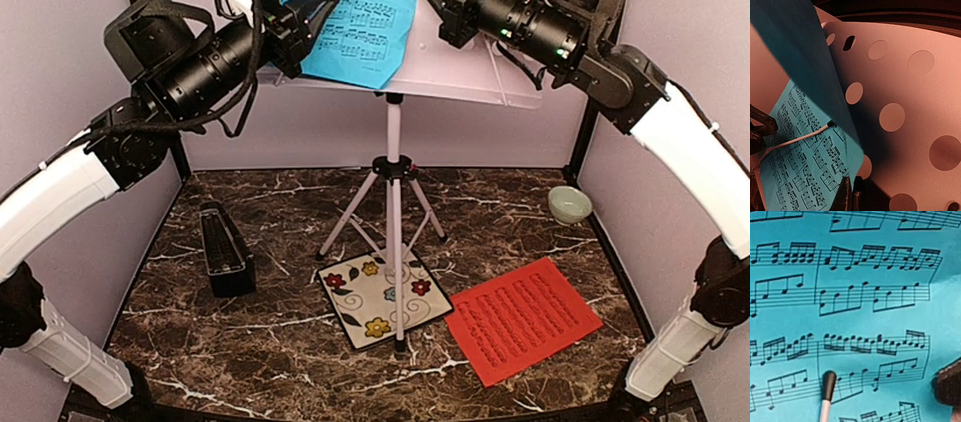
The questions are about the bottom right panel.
Guess how far the point at (x=916, y=278) is from the lens.
1: 15.1 cm
2: 62.1 cm
3: 30.7 cm
1
Guess how far the point at (x=825, y=231) is from the lens.
1: 12.1 cm
2: 23.3 cm
1
Guess how far the point at (x=831, y=395) is from the lens.
1: 7.1 cm
2: 3.4 cm
3: 14.6 cm
4: 1.7 cm
3
Guess how far the point at (x=764, y=405) is from the lens.
1: 26.8 cm
2: 6.4 cm
3: 3.1 cm
4: 13.1 cm
4
Guess how far the point at (x=769, y=338) is from the lens.
1: 26.5 cm
2: 6.9 cm
3: 13.5 cm
3
Guess how far the point at (x=884, y=293) is from the lens.
1: 14.8 cm
2: 7.1 cm
1
Estimate how far the point at (x=831, y=395) lies from the point at (x=825, y=231) in the physical scene.
1: 3.8 cm
2: 6.8 cm
2
